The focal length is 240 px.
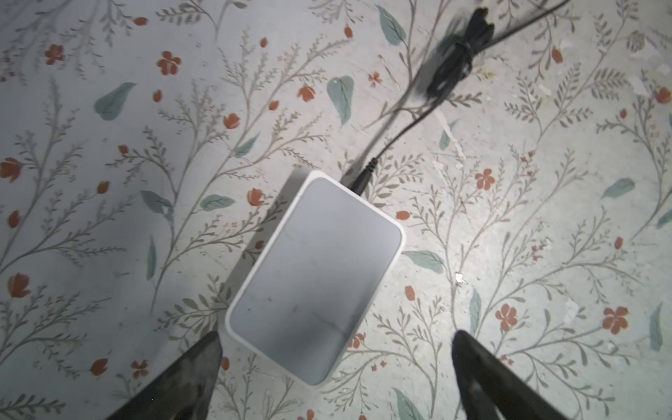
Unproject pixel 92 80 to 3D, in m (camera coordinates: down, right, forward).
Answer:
(-0.086, -0.172, 0.167)

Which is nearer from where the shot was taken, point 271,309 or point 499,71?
point 271,309

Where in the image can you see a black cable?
(364, 177)

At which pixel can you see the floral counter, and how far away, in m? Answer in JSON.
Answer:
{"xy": [509, 218], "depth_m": 0.163}

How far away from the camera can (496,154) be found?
0.166 meters

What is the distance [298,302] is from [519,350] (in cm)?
15.1

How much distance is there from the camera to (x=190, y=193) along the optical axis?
6.40 inches

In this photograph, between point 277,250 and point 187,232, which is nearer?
point 277,250

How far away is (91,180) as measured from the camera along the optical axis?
16.2 cm

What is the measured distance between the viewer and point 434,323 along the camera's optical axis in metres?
0.158

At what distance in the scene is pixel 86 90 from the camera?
0.166 metres

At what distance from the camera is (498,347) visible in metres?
0.158

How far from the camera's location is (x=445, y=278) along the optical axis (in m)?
0.160

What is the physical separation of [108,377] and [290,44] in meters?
0.244

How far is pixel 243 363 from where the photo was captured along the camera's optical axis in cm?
15.5

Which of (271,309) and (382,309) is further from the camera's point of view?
(382,309)

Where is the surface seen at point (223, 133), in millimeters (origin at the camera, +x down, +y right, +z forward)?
(-51, -79, 165)

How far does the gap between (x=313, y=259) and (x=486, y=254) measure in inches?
4.68

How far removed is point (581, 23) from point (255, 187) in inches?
10.32
